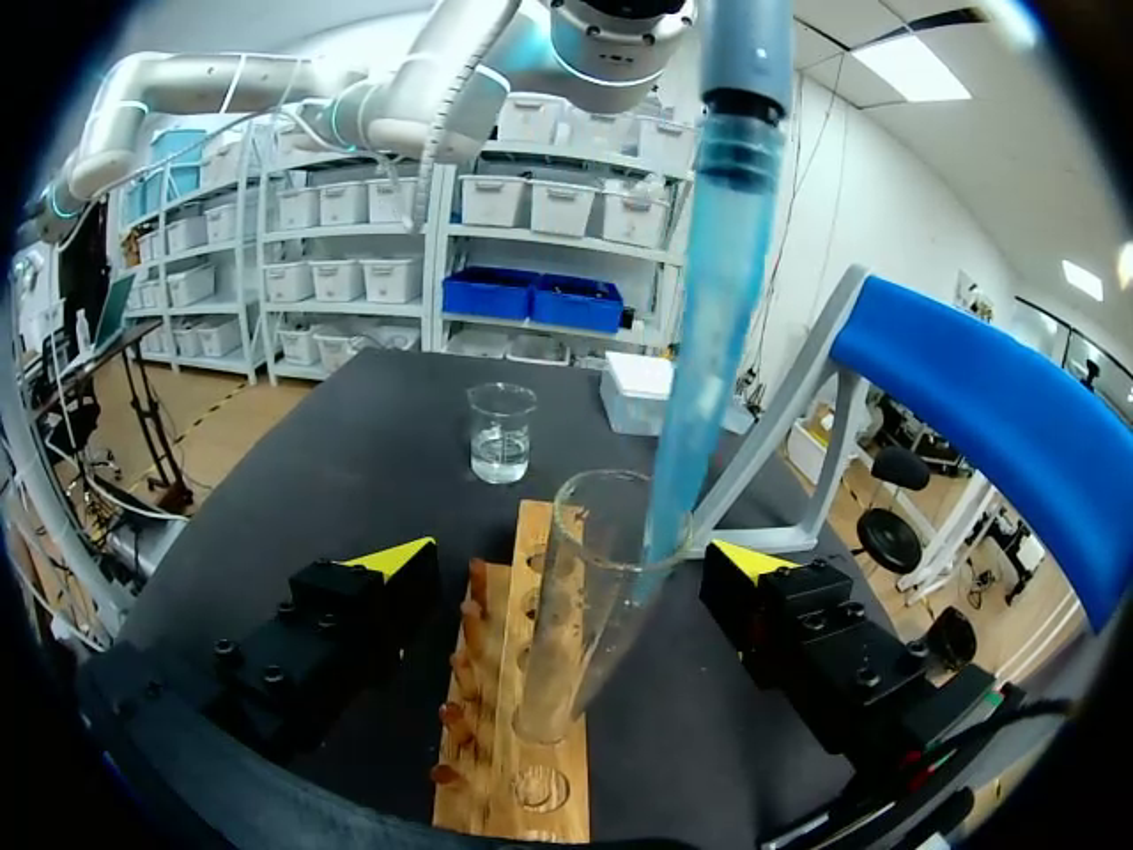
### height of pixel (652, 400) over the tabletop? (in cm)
5 centimetres

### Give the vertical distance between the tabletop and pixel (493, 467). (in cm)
2 centimetres

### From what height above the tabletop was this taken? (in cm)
24 centimetres

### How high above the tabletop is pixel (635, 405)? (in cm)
4 centimetres

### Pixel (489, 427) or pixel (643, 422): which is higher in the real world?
Pixel (489, 427)

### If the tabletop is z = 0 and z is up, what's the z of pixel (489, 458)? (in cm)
3 centimetres

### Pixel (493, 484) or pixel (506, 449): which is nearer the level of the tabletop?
Pixel (493, 484)

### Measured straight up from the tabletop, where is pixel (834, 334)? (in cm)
22 centimetres

